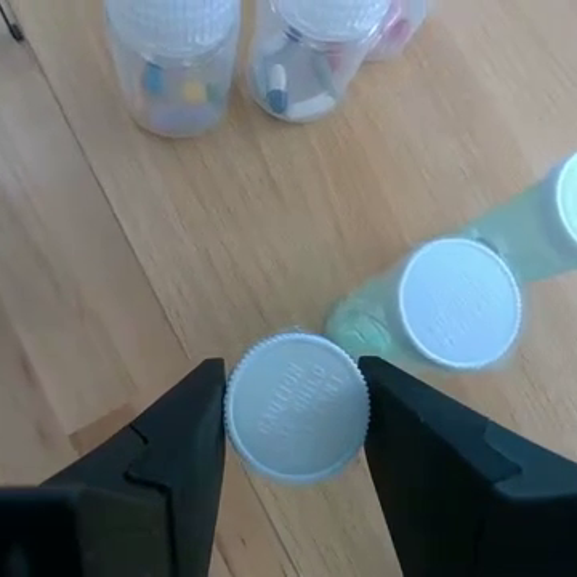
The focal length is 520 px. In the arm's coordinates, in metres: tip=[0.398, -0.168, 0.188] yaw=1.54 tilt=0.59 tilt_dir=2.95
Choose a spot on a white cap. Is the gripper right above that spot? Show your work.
White cap: pixel (295, 390)
Where the gripper would land: (300, 377)
Gap right in the picture ≈ -0.004 m
Gap up in the picture ≈ -0.003 m
Picture right, in the arm's axes = (cos(yaw), sin(yaw)) = (cos(1.54), sin(1.54)) = (0.031, 1.000)
Picture up, in the arm's axes = (-sin(yaw), cos(yaw)) = (-1.000, 0.031)
Move = gap right * picture right + gap up * picture up = -0.004 * (0.031, 1.000) + (-0.003) * (-1.000, 0.031) = (0.003, -0.004) m
Target = tip + move = (0.398, -0.168) + (0.003, -0.004) = (0.401, -0.172) m
Length of the move = sqrt(0.003^2 + (-0.004)^2) = 0.005 m
Lined up (within 0.02 m)? 0.005 < 0.02, so yes
